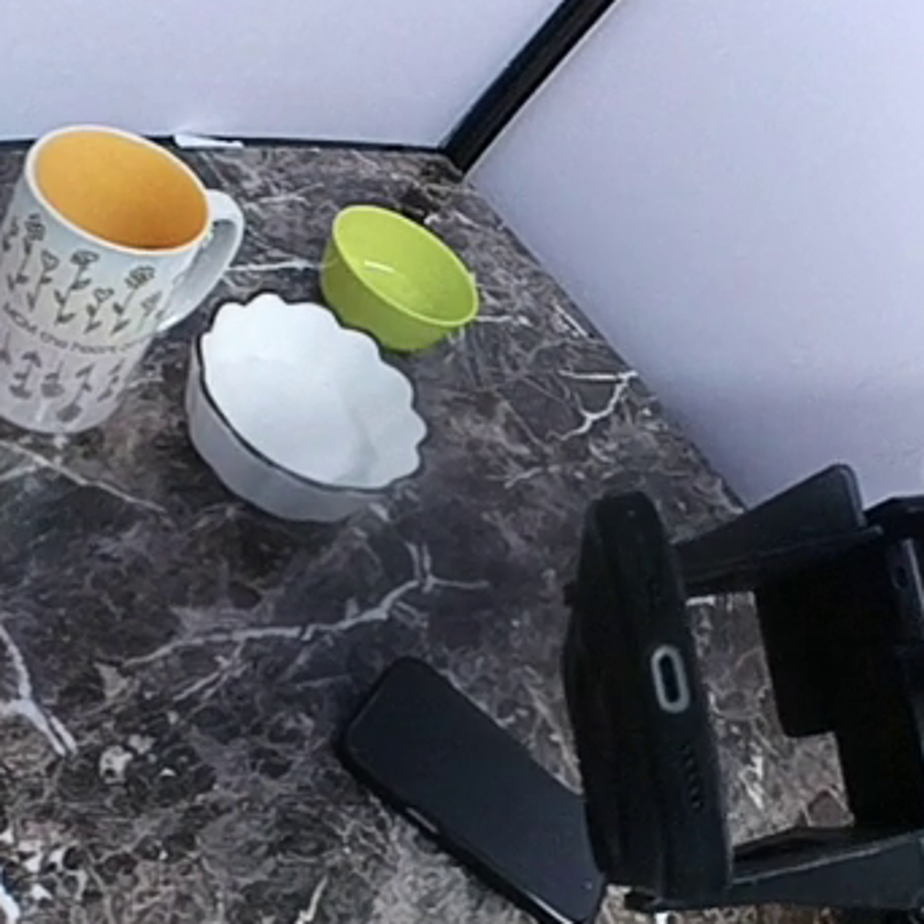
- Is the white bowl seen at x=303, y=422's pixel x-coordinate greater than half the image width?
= no
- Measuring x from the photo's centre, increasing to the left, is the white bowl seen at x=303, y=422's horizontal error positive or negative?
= positive
